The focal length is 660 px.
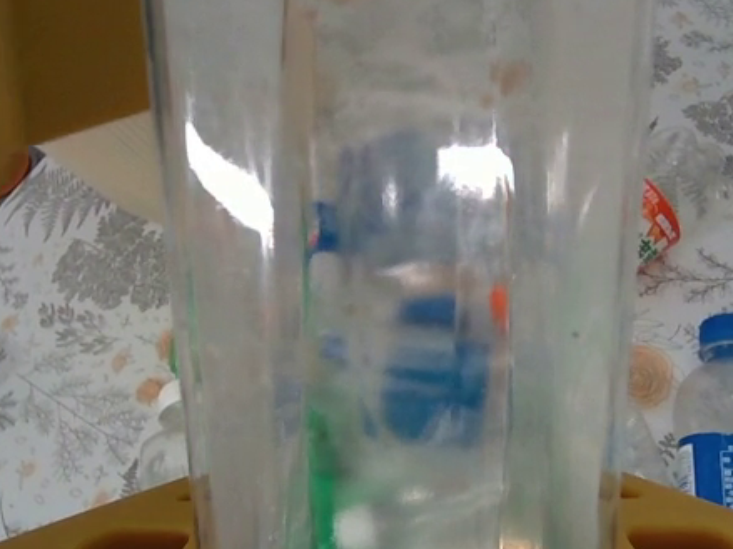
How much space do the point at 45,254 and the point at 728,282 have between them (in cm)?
57.3

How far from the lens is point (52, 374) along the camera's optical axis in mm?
548

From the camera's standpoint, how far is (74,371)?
540mm

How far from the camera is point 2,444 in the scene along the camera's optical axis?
52.9 centimetres

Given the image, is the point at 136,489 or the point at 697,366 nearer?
the point at 697,366

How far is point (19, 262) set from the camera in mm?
639

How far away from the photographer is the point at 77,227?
632 millimetres

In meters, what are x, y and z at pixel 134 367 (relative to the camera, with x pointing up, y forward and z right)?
(-0.071, 0.518, -0.178)

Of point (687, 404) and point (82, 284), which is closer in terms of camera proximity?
point (687, 404)

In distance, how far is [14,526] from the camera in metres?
0.485

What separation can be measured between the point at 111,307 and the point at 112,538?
20.54 inches

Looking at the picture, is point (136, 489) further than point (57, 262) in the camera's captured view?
No

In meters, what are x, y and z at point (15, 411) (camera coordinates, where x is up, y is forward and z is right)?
(-0.109, 0.542, -0.279)

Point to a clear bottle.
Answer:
(403, 186)

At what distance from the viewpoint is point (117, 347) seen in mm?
535

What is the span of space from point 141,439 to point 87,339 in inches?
4.63

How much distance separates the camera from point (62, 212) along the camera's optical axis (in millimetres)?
654

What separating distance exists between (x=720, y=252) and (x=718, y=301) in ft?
0.108
